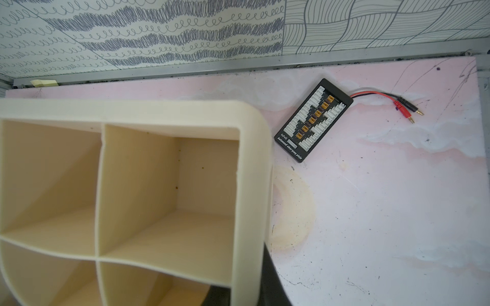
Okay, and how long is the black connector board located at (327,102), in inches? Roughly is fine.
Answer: 6 inches
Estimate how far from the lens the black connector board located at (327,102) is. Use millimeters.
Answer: 316 millimeters
